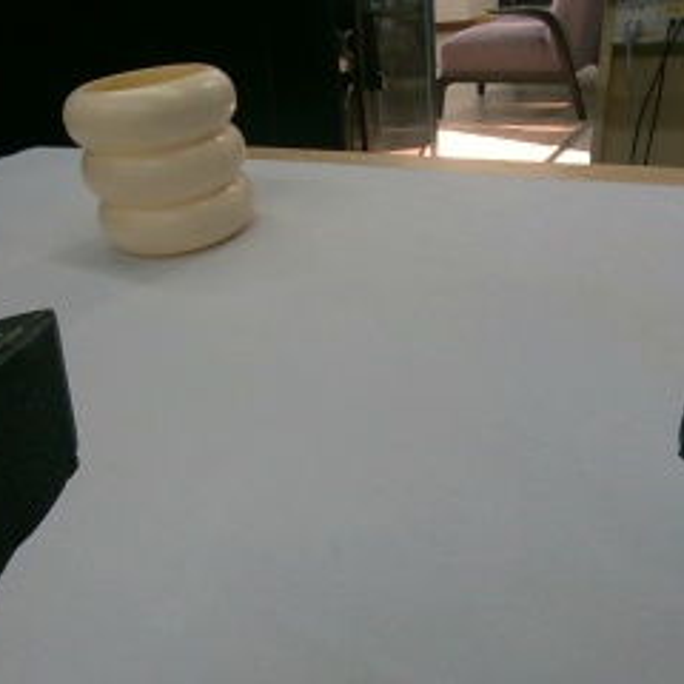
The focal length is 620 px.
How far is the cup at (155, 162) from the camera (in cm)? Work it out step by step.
Physical size ≈ 9.8 cm
Edges: (84, 175), (244, 147)
Size in the image = √((244 − 84)² + (175 − 147)²) = 162 px
Depth = focal length × physical size / size in the image = 620 × 9.8 / 162 = 37.5 cm
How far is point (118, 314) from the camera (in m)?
0.331
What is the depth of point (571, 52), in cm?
319.2
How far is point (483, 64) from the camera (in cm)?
332.8
